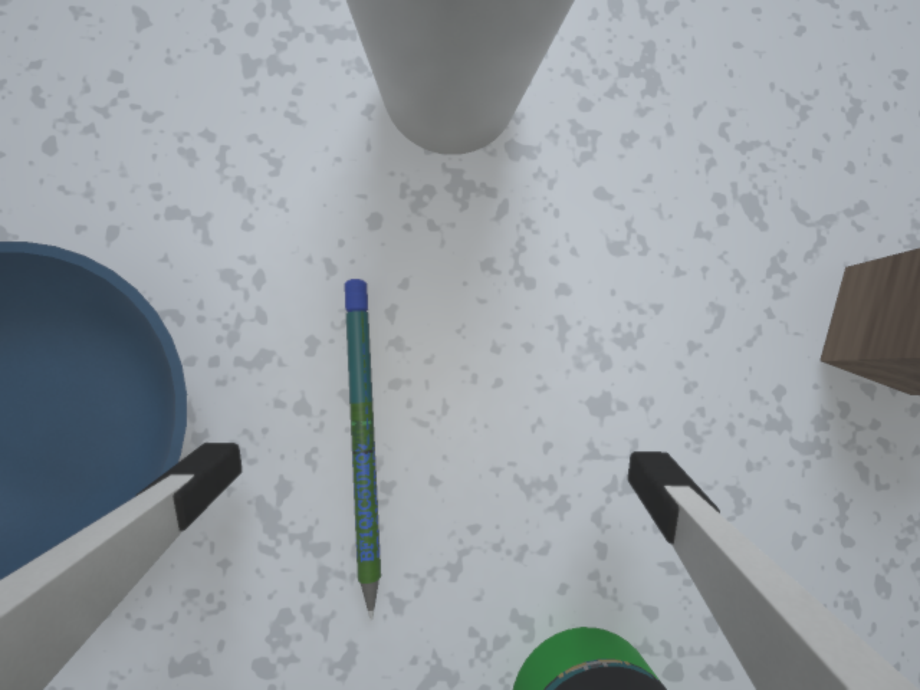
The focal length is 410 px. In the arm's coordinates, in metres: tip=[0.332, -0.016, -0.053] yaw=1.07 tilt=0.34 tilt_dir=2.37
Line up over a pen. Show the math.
Pen: pixel (362, 440)
Spot straight below the gripper: (432, 450)
Gap right in the image ~ -0.021 m
Gap up in the image ~ 0.005 m
Image right, in the arm's axes = (cos(yaw), sin(yaw)) = (cos(1.07), sin(1.07)) = (0.480, 0.877)
Image up, in the arm's axes = (-sin(yaw), cos(yaw)) = (-0.877, 0.480)
Move = gap right * image right + gap up * image up = -0.021 * (0.480, 0.877) + 0.005 * (-0.877, 0.480) = (-0.014, -0.016) m
Goal = tip + move = (0.332, -0.016) + (-0.014, -0.016) = (0.318, -0.032) m
Distance to move = sqrt((-0.014)**2 + (-0.016)**2) = 0.021 m
Already lined up (within 0.02 m)? 0.021 >= 0.02, so no
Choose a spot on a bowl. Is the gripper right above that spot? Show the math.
Bowl: pixel (78, 397)
Spot straight below the gripper: (432, 450)
Gap right in the image ~ -0.104 m
Gap up in the image ~ 0.016 m
Image right, in the arm's axes = (cos(yaw), sin(yaw)) = (cos(1.07), sin(1.07)) = (0.480, 0.877)
Image up, in the arm's axes = (-sin(yaw), cos(yaw)) = (-0.877, 0.480)
Move = gap right * image right + gap up * image up = -0.104 * (0.480, 0.877) + 0.016 * (-0.877, 0.480) = (-0.064, -0.084) m
Goal = tip + move = (0.332, -0.016) + (-0.064, -0.084) = (0.268, -0.100) m
Distance to move = sqrt((-0.064)**2 + (-0.084)**2) = 0.106 m
Lined up (within 0.02 m)? 0.106 >= 0.02, so no
